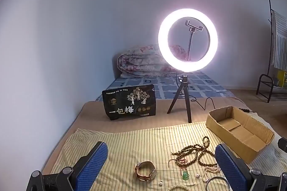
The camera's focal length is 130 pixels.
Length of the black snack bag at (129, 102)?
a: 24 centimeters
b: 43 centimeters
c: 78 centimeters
a
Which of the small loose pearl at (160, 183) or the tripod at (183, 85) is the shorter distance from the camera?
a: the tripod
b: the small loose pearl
b
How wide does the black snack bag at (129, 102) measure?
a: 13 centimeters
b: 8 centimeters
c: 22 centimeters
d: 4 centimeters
a
